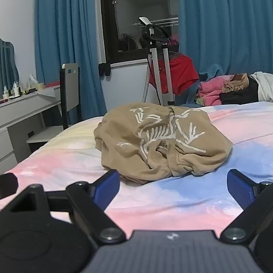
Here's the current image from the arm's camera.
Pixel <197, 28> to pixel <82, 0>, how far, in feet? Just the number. 3.7
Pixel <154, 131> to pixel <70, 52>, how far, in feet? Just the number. 5.9
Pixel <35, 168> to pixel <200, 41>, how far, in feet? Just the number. 5.1
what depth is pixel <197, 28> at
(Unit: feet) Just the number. 5.1
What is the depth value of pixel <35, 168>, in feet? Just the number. 1.8
